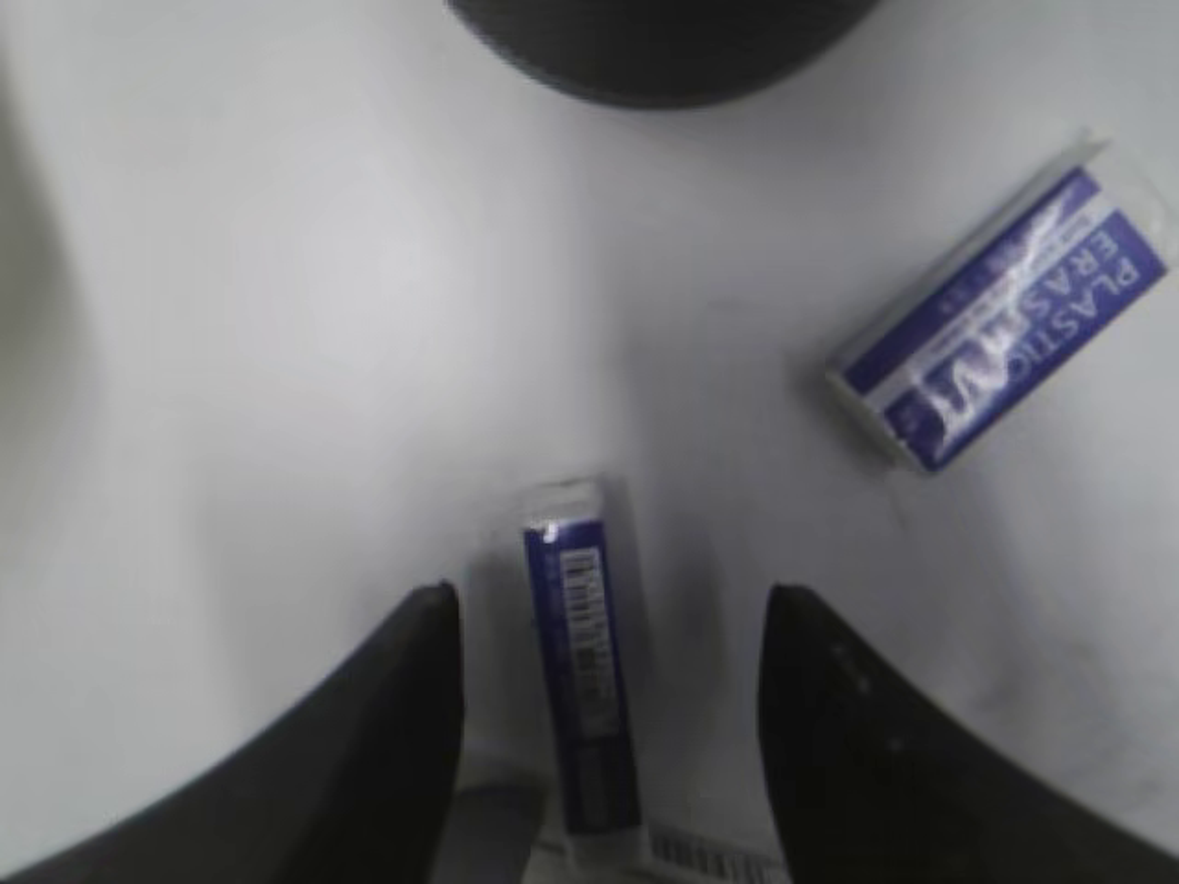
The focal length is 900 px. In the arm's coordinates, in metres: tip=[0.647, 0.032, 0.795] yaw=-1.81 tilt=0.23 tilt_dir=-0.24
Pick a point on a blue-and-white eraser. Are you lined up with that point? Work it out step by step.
Blue-and-white eraser: pixel (581, 682)
Spot straight below the gripper: (610, 660)
Gap right in the picture: about -0.003 m
Gap up in the picture: about -0.003 m
Picture right, in the arm's axes = (cos(yaw), sin(yaw)) = (cos(-1.81), sin(-1.81)) = (-0.237, -0.972)
Picture up, in the arm's axes = (-sin(yaw), cos(yaw)) = (0.972, -0.237)
Move = gap right * picture right + gap up * picture up = -0.003 * (-0.237, -0.972) + (-0.003) * (0.972, -0.237) = (-0.002, 0.004) m
Goal = tip + move = (0.647, 0.032) + (-0.002, 0.004) = (0.645, 0.036) m
Distance to move = sqrt((-0.002)^2 + 0.004^2) = 0.004 m
Lined up (within 0.02 m)? 0.004 < 0.02, so yes
